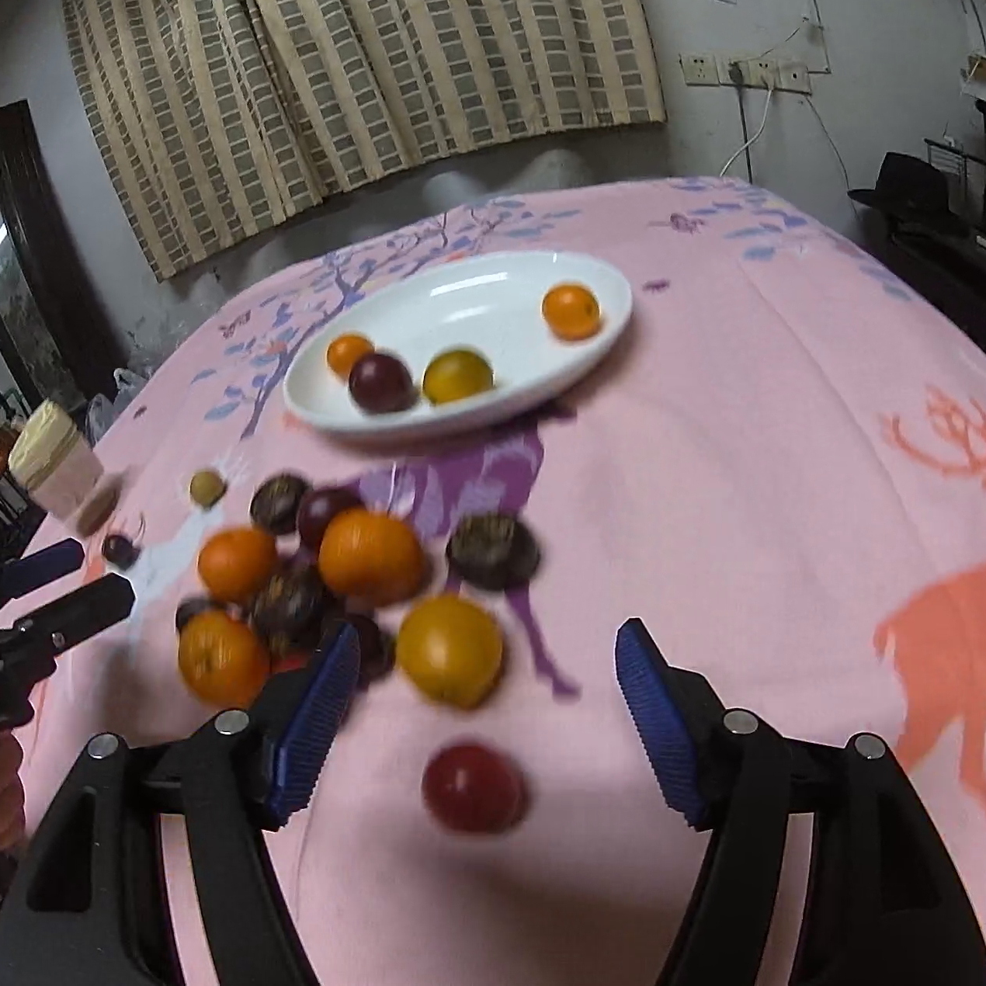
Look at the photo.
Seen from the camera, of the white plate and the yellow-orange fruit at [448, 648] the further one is the white plate.
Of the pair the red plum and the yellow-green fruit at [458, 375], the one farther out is the yellow-green fruit.
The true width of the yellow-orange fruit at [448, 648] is 38 millimetres.
